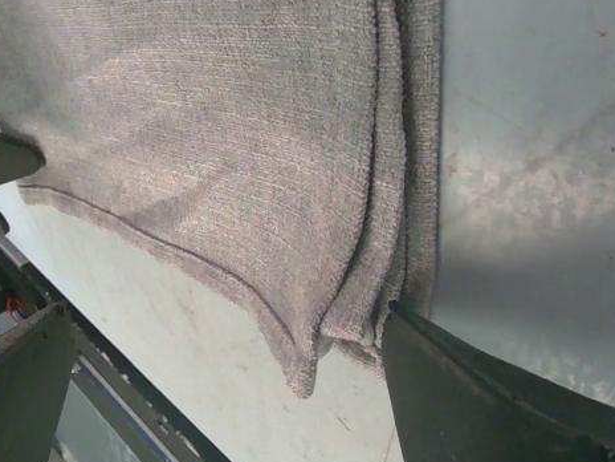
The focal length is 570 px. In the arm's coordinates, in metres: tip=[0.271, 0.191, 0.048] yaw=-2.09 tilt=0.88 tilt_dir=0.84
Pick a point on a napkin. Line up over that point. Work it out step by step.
Napkin: at (196, 77)
Spot straight below the gripper: (304, 264)
Offset right in the image ≈ -0.053 m
Offset up in the image ≈ 0.036 m
Image right, in the arm's axes = (cos(yaw), sin(yaw)) = (cos(-2.09), sin(-2.09)) = (-0.496, -0.868)
Image up, in the arm's axes = (-sin(yaw), cos(yaw)) = (0.868, -0.496)
Move = offset right × image right + offset up × image up = -0.053 × (-0.496, -0.868) + 0.036 × (0.868, -0.496) = (0.058, 0.028) m
Target = tip + move = (0.271, 0.191) + (0.058, 0.028) = (0.329, 0.219) m
Length of the move = √(0.058² + 0.028²) = 0.064 m
Already lined up (within 0.02 m)? 0.064 ≥ 0.02, so no
